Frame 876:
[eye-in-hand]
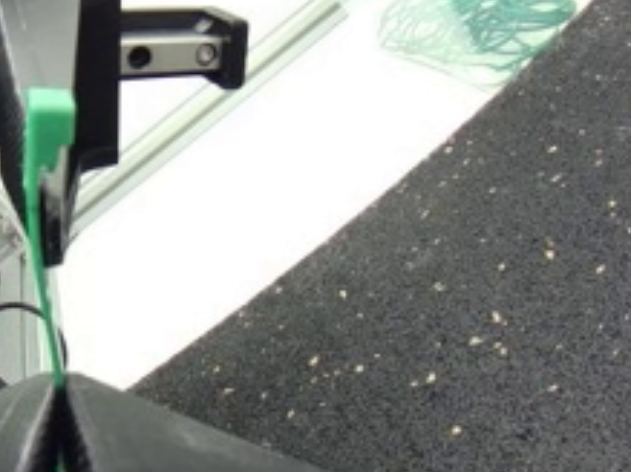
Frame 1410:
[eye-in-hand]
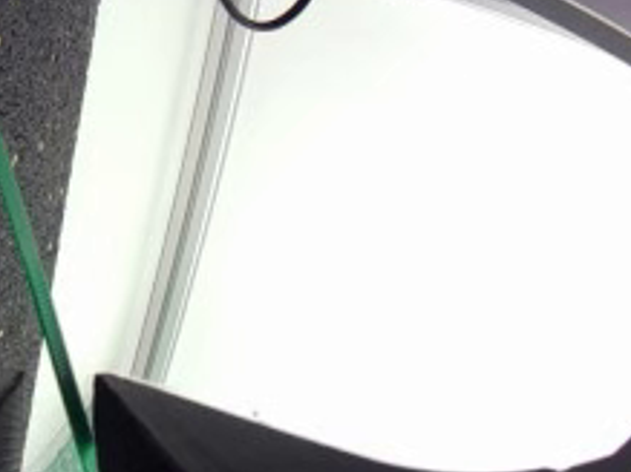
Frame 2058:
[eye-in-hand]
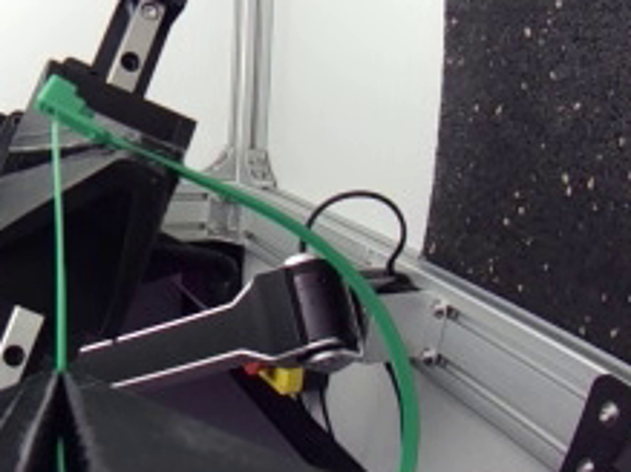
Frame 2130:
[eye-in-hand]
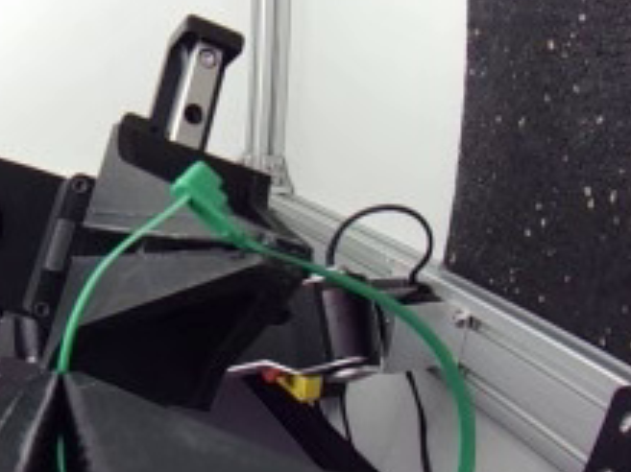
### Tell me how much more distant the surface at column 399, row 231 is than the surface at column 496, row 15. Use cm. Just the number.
15.2

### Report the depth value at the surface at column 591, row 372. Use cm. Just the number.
40.6

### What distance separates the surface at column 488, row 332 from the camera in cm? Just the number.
50.2

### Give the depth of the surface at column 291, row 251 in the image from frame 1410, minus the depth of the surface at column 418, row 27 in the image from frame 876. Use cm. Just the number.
19.2

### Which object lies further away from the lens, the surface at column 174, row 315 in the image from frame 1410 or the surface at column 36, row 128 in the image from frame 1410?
surface at column 174, row 315 in the image from frame 1410

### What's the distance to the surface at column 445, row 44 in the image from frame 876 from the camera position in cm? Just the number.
55.3

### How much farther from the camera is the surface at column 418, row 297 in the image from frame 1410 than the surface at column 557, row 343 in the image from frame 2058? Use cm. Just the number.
35.8

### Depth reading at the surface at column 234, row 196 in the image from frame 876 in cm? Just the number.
63.6

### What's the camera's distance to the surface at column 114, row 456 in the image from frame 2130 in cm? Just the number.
6.3

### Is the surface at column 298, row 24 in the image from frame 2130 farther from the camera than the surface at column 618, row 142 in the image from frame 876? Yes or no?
Yes

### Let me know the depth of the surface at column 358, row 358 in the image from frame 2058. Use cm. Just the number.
51.3

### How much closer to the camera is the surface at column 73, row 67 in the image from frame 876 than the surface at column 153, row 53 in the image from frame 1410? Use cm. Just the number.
36.6

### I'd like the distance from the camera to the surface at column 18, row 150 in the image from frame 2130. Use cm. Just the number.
72.8

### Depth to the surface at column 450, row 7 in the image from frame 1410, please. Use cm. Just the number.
66.5

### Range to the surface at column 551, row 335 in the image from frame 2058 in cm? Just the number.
43.8

